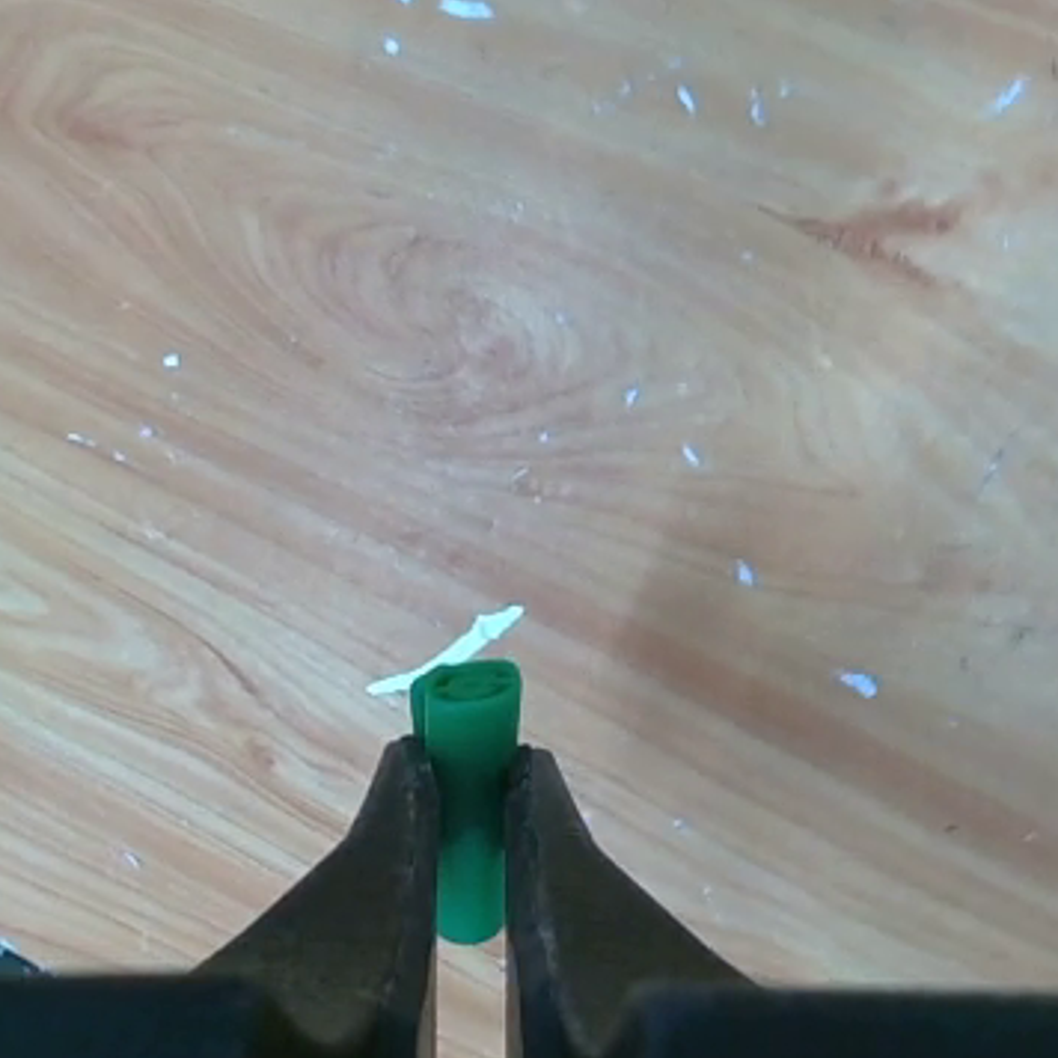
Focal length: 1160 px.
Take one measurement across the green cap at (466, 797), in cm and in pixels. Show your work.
Real size ≈ 3.6 cm
Edge pixels: (466, 661), (466, 943)
Apparent size = 943 − 661 = 282 px
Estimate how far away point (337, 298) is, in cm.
19.9
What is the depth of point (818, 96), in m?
0.17
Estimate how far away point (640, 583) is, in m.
0.20
